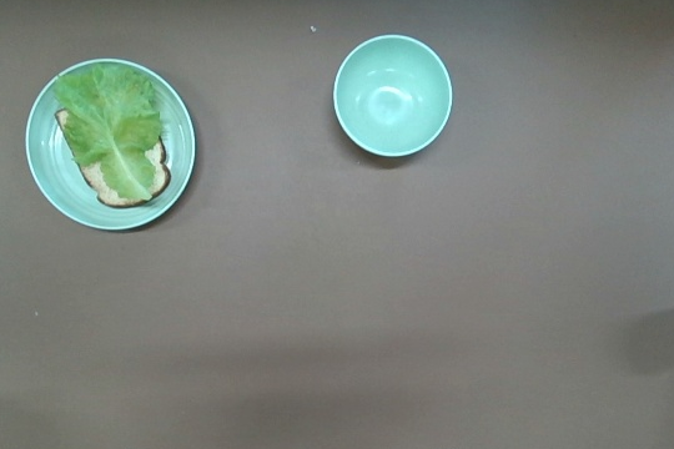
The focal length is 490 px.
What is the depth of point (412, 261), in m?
0.615
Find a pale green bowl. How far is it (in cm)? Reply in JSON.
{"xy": [392, 87], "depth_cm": 58.0}
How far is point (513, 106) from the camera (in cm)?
60.1
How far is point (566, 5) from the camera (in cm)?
59.1
